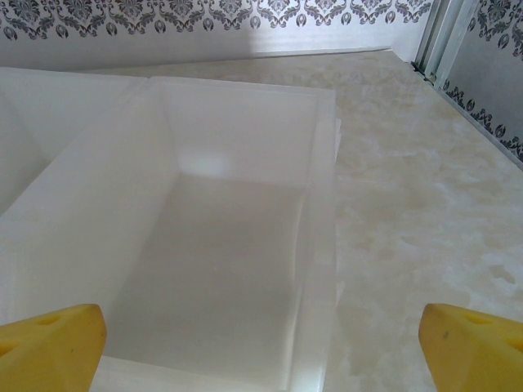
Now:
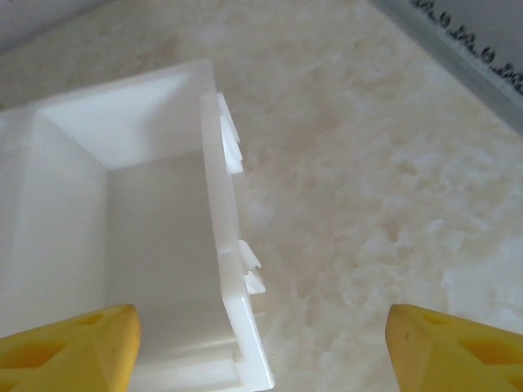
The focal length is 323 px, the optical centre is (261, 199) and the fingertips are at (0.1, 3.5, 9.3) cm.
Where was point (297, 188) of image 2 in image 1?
[370, 252]
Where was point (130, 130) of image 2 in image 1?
[229, 137]
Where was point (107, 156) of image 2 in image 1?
[188, 157]
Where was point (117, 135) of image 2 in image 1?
[212, 137]
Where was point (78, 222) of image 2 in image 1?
[138, 197]
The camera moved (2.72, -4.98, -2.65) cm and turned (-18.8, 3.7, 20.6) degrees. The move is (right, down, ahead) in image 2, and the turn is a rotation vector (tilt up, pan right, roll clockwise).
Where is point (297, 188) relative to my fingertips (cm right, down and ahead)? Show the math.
In image 1: (370, 252)
Lens distortion: small
Without the rotation = (370, 252) rotated by (18.8, -3.7, -20.6) degrees = (342, 109)
Disparity in y = 109 - 188 = -79 px
Pixels from centre = 109 - 199 = -90 px
Depth = (focal length · move down - pixels from centre · move ahead) / disparity = (323 · (-4.98) - (-90) · (-2.65)) / (-79) = (-1608.54 - 238.5) / (-79) = -1847.04 / (-79) = 23.4 cm
Right of the camera = (x - centre x) · depth / focal length = (297 - 261) · 23.4 / 323 = 2.6 cm
Down from the camera = (y - centre y) · depth / focal length = (188 - 199) · 23.4 / 323 = -0.8 cm
Offset = (right, down, depth) - fingertips = (2.6, -0.8, 23.4) - (0.1, 3.5, 9.3) = (2.5, -4.3, 14.1) cm
Between the fingers? no
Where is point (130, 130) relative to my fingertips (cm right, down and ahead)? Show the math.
In image 1: (229, 137)
Lens distortion: small
Without the rotation = (229, 137) rotated by (18.8, -3.7, -20.6) degrees = (160, 39)
Disparity in y = 39 - 130 = -91 px
Pixels from centre = 39 - 199 = -160 px
Depth = (focal length · move down - pixels from centre · move ahead) / disparity = (323 · (-4.98) - (-160) · (-2.65)) / (-91) = (-1608.54 - 424) / (-91) = -2032.54 / (-91) = 22.3 cm
Right of the camera = (x - centre x) · depth / focal length = (130 - 261) · 22.3 / 323 = -9.0 cm
Down from the camera = (y - centre y) · depth / focal length = (130 - 199) · 22.3 / 323 = -4.8 cm
Offset = (right, down, depth) - fingertips = (-9.0, -4.8, 22.3) - (0.1, 3.5, 9.3) = (-9.1, -8.3, 13.0) cm
Between the fingers? no
